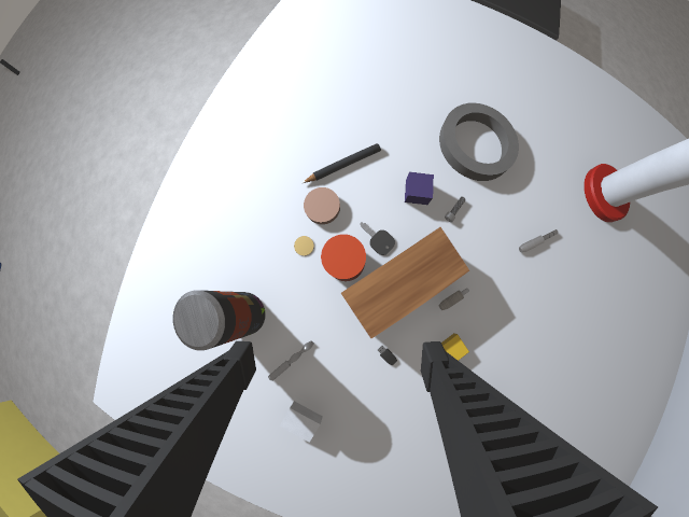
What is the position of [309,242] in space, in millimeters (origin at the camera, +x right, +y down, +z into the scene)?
(-42, -19, 396)

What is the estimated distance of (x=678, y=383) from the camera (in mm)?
331

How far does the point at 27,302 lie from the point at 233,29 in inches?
74.87

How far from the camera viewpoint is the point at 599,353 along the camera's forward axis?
1.189ft

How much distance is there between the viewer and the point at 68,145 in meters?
1.340

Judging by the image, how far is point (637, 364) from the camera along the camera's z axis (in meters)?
0.355

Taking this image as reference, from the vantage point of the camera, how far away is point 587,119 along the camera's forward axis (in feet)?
1.320

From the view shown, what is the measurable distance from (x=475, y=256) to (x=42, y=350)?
81.71 inches

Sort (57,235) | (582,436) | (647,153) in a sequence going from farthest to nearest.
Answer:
(57,235)
(647,153)
(582,436)

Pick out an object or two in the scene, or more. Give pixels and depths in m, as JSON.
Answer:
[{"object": "cylinder", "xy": [343, 257], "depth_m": 0.337}, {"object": "coin", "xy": [304, 246], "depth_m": 0.396}, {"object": "can", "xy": [216, 318], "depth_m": 0.258}, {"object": "block", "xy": [405, 282], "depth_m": 0.330}, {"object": "plug", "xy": [388, 355], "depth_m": 0.374}, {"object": "key", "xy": [379, 240], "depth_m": 0.392}]

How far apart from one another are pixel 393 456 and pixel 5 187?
2695mm

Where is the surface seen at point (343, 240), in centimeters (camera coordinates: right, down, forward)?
(-0.1, -1.8, 33.9)

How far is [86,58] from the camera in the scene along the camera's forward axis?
1.423 meters

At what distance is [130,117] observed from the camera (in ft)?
4.353

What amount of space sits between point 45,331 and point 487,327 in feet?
6.609

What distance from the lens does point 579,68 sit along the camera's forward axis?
414 mm

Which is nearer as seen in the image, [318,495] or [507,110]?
[318,495]

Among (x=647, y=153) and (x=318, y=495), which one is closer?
(x=318, y=495)
